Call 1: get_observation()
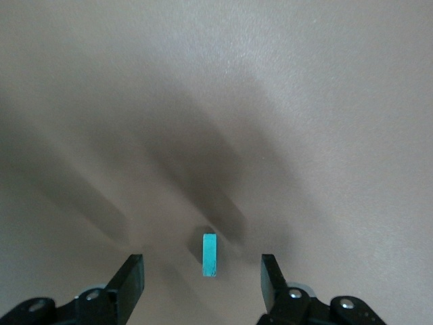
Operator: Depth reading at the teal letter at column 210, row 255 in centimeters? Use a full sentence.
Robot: Looking through the camera, the teal letter at column 210, row 255 is about 16.0 centimetres away.
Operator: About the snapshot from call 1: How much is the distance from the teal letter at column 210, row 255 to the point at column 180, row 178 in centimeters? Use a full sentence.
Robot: The real-world distance between the teal letter at column 210, row 255 and the point at column 180, row 178 is approximately 5.0 centimetres.
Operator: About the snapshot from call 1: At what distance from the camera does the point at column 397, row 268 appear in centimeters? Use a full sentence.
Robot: Seen from the camera, the point at column 397, row 268 lies at a depth of 17.4 centimetres.
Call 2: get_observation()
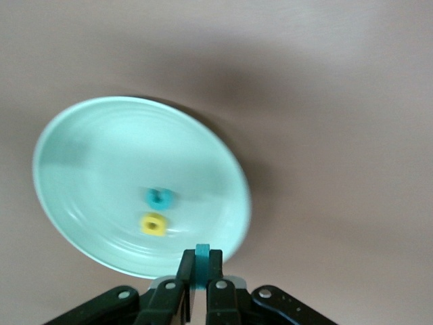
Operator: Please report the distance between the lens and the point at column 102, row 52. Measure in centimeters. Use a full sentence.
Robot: The z-distance from the camera to the point at column 102, row 52 is 20.6 centimetres.
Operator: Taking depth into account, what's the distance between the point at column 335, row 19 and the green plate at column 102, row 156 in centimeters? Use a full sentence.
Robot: The Euclidean distance from the point at column 335, row 19 to the green plate at column 102, row 156 measures 22.2 centimetres.
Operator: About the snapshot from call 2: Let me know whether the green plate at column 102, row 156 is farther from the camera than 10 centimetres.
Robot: yes
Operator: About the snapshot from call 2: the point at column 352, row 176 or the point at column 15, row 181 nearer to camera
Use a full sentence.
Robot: Between the point at column 352, row 176 and the point at column 15, row 181, the lens is nearest to the point at column 352, row 176.
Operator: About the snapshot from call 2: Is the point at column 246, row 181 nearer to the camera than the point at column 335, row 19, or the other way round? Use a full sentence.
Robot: The point at column 335, row 19 and the point at column 246, row 181 differ in depth, and the closer of them is the point at column 335, row 19.
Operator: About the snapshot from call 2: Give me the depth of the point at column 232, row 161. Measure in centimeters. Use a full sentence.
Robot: Measured from the camera, the point at column 232, row 161 is 20.9 centimetres away.
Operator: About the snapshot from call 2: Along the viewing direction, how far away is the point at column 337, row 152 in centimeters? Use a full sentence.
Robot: The point at column 337, row 152 is at a depth of 22.6 centimetres.
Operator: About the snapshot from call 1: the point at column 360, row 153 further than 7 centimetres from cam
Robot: yes
